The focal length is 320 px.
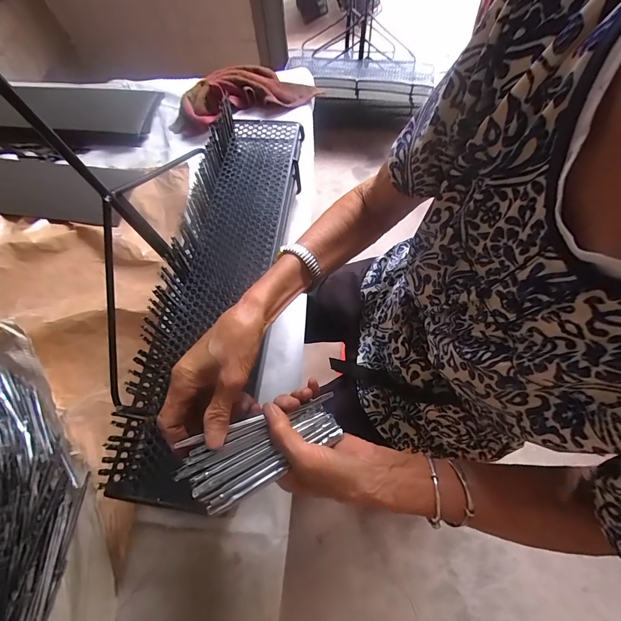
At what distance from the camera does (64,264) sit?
0.589 m

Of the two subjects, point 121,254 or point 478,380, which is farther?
point 121,254

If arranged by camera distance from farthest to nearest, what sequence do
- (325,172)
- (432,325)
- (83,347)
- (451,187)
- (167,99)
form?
(325,172) → (167,99) → (83,347) → (432,325) → (451,187)

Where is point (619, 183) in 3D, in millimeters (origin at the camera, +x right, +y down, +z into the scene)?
(147, -61, 152)

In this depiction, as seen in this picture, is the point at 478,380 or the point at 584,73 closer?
the point at 584,73

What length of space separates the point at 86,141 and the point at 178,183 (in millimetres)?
276

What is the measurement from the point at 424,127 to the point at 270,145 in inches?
13.63

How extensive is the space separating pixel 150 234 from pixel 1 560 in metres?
0.434

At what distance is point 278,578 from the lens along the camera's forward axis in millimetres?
395

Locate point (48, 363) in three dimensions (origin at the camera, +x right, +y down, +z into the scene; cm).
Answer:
(-41.8, 8.5, 50.1)

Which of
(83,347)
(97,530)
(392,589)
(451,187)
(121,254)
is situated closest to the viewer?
(451,187)

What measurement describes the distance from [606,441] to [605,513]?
0.101 m

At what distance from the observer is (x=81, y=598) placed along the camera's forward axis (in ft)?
1.263

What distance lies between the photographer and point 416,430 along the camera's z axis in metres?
0.470

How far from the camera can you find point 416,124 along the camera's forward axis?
301 millimetres

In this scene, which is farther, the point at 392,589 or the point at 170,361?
the point at 392,589

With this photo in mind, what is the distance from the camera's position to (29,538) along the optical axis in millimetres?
403

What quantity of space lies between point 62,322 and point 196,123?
50.6cm

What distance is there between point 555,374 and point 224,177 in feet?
1.698

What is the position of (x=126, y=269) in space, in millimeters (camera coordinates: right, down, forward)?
(-331, -74, 567)

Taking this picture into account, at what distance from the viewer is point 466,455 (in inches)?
17.45

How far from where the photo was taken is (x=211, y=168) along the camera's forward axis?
53.3cm

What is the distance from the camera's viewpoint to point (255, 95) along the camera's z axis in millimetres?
715
